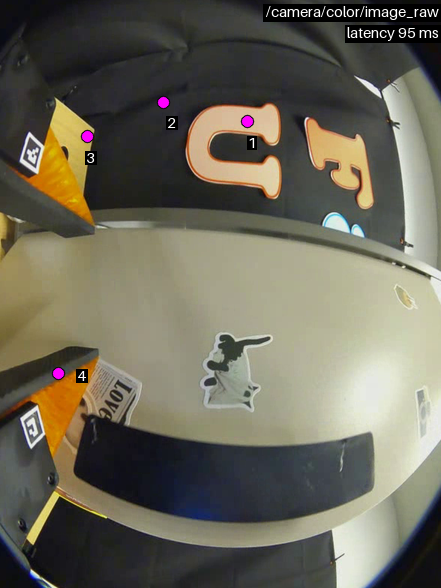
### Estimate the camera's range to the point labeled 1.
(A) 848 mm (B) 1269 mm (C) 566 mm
C

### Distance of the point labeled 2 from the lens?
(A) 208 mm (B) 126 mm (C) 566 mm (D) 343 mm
C

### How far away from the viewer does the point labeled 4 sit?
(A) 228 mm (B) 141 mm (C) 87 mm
C

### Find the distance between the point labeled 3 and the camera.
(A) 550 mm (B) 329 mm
A

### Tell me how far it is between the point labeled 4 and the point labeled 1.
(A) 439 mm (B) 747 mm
B

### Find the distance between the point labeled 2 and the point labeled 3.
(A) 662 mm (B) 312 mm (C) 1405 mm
B

